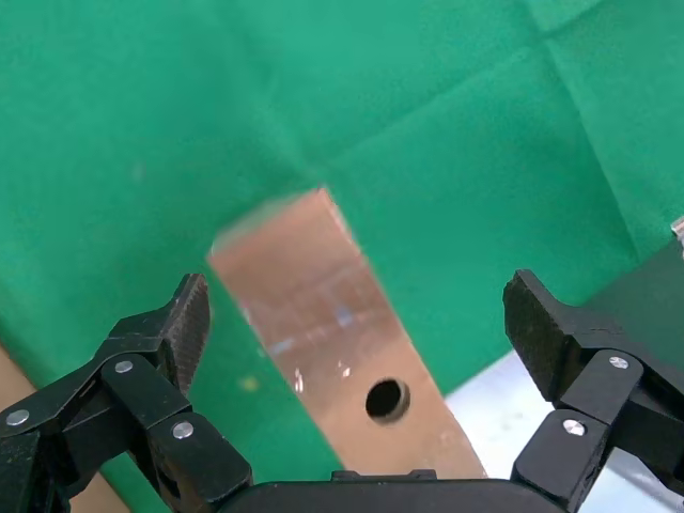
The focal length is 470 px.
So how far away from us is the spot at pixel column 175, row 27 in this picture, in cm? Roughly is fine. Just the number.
35

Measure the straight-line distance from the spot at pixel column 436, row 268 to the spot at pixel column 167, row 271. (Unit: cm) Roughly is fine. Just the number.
24

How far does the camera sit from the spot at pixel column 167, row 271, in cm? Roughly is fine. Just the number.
38

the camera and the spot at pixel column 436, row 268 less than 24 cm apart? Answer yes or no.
No

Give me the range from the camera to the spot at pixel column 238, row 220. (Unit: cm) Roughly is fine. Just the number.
39

